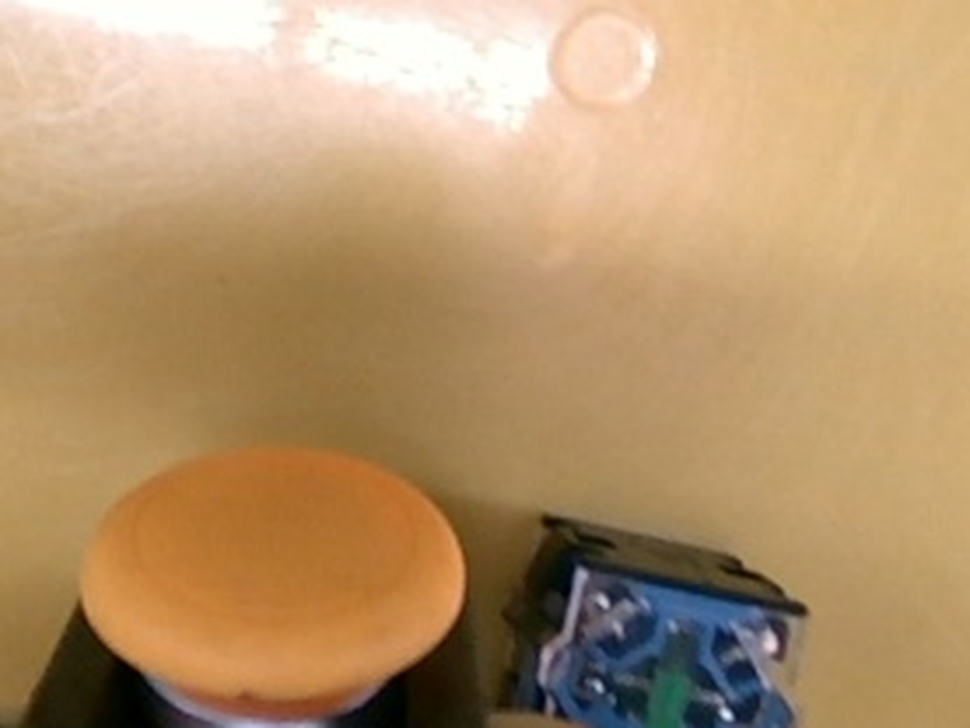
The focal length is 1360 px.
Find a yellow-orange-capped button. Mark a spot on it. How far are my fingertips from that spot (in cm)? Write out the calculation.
Where the fingertips would meet: at (283, 666), depth ≈ 16.4 cm
Yellow-orange-capped button: at (274, 579), depth ≈ 12.9 cm
Ahead = object depth - fingertip depth = 12.9 - 16.4 = -3.5 cm
Right of the fingertips ≈ 0.1 cm
Down from the fingertips ≈ -2.1 cm
Total distance = √(ahead² + right² + down²) = √((-3.5)² + 0.1² + (-2.1)²) = 4.1 cm
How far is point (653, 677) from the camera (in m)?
0.183
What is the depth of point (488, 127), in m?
0.206
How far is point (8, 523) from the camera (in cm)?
20.3
